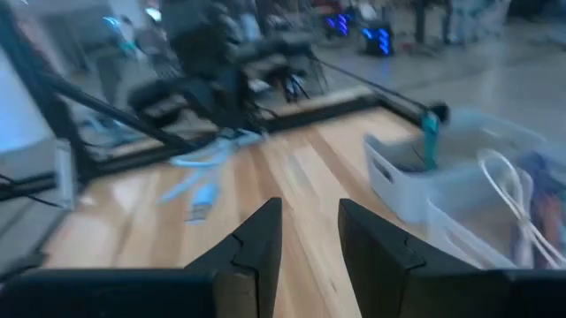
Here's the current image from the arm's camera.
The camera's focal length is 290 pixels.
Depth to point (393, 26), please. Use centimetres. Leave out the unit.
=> 440
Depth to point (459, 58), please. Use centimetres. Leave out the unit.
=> 390
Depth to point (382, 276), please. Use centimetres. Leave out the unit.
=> 7
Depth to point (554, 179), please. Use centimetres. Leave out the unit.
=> 34
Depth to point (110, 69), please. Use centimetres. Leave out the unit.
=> 277
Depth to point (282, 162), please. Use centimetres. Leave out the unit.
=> 57
